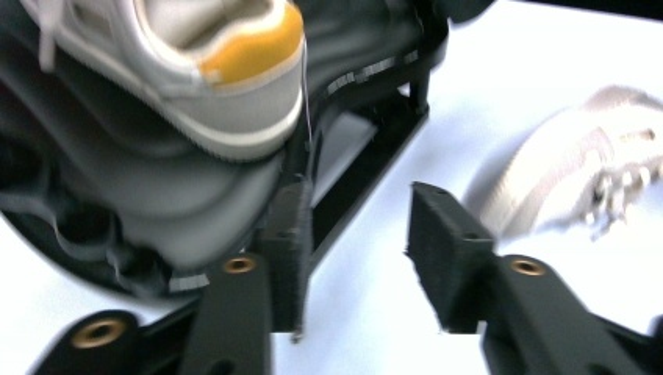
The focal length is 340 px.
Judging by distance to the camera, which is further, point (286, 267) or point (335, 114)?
point (335, 114)

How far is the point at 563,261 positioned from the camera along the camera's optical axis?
233 mm

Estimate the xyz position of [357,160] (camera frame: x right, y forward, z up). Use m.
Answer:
(0.022, 0.290, 0.024)

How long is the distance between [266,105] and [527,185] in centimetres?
15.7

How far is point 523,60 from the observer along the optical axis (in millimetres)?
364

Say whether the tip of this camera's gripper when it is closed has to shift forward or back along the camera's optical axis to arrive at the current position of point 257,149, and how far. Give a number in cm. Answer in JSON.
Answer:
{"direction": "forward", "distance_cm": 4.9}

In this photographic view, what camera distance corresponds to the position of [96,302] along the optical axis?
0.824 feet

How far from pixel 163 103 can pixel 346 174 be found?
0.538ft

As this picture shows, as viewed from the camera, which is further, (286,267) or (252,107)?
(252,107)

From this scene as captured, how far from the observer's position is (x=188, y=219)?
0.523 ft

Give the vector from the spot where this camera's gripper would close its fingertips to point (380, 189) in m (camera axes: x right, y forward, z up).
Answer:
(0.031, 0.171, 0.006)

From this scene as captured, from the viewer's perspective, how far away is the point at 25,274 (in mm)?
271

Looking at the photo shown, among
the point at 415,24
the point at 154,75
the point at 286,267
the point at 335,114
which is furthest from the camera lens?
the point at 415,24

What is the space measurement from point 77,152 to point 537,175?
0.242m

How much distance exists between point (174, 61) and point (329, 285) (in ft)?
0.574

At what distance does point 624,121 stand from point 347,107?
0.582 ft

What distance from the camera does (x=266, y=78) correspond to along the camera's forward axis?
0.133 meters

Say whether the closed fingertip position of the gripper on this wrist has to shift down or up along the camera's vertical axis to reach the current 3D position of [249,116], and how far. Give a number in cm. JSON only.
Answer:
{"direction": "up", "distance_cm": 3.8}

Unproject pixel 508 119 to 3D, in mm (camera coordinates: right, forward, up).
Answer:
(166, 316, 64)

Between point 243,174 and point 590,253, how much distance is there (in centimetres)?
23.8

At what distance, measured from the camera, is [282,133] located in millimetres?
165

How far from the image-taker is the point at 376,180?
28.0cm

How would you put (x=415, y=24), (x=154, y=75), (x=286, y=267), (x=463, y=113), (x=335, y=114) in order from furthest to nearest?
(x=463, y=113) → (x=415, y=24) → (x=335, y=114) → (x=154, y=75) → (x=286, y=267)

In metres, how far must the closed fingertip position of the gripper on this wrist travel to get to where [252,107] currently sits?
0.065

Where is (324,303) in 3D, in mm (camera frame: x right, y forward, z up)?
(-5, 234, -80)

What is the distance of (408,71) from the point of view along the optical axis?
0.214 metres
